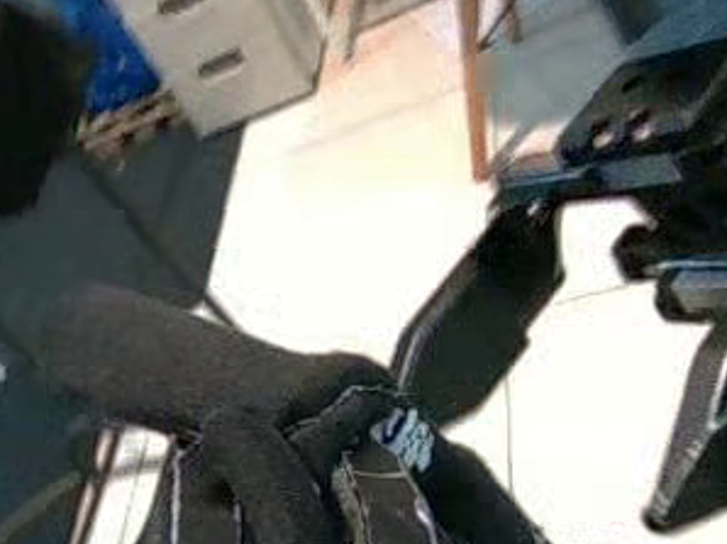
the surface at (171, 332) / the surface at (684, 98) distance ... 12 cm
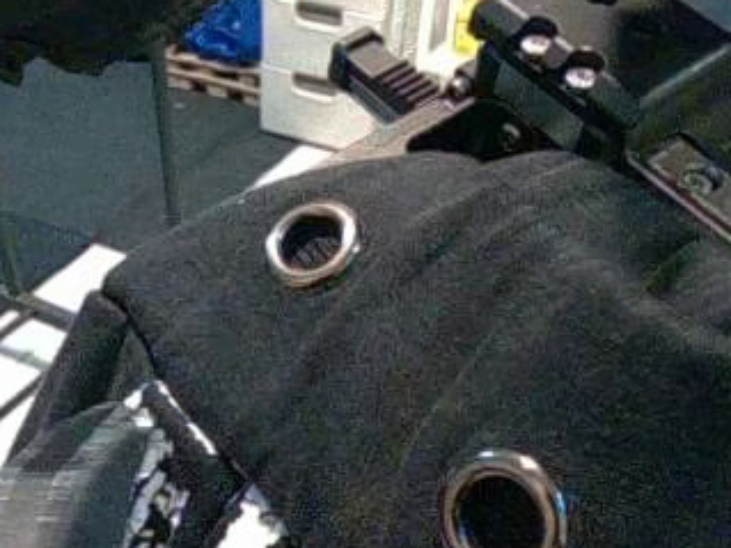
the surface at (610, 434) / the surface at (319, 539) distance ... 4 cm
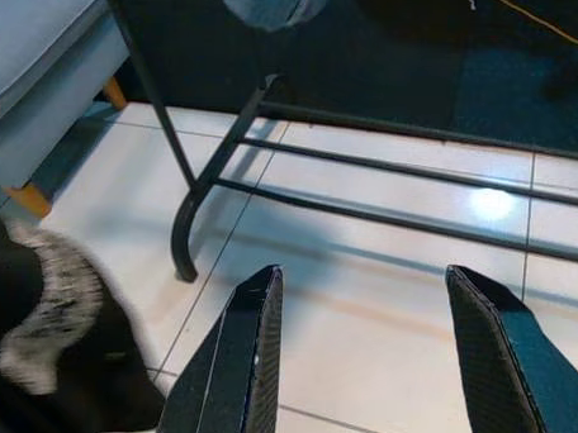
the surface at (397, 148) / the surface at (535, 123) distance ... 28 cm
